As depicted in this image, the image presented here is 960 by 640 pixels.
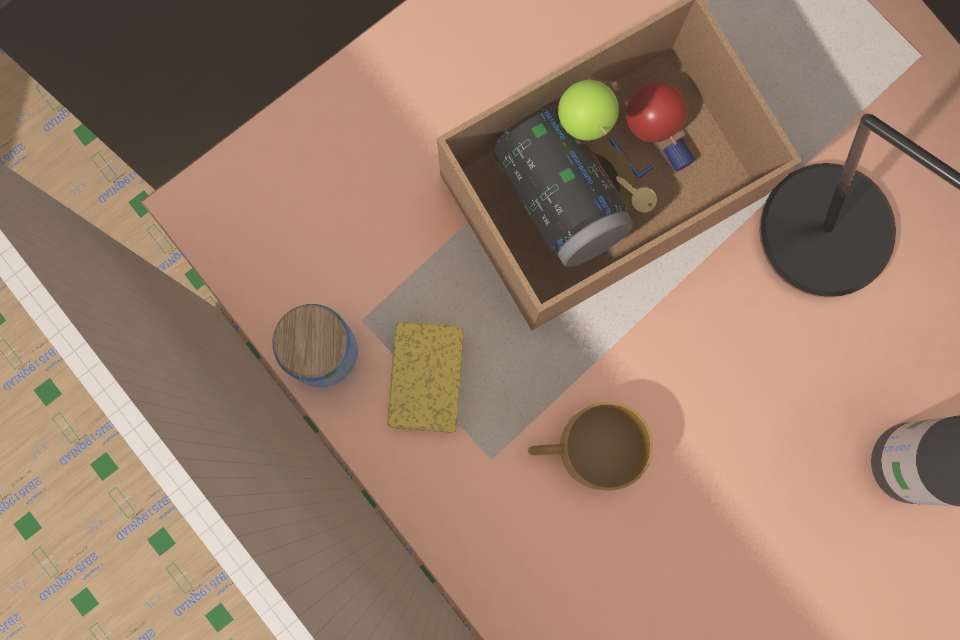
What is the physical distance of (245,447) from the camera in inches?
53.84

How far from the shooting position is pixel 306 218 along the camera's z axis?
155.2 cm

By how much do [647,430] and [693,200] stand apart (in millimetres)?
273

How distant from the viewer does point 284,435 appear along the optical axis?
1.805m

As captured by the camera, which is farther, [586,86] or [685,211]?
[685,211]

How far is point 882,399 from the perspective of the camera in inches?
60.37

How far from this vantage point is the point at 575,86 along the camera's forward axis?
1.396 meters

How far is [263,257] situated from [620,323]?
0.398 metres

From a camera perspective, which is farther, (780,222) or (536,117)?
(780,222)

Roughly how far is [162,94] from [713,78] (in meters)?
0.769

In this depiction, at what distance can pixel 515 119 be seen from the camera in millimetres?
1471

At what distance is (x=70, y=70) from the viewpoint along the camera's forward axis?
161.7cm

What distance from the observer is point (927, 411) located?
1.532 m

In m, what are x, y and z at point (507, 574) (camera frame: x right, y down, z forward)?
(0.029, 0.273, 1.509)

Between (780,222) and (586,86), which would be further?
(780,222)

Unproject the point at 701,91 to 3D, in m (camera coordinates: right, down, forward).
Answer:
(0.244, -0.252, 1.550)

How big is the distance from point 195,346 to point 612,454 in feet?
1.603
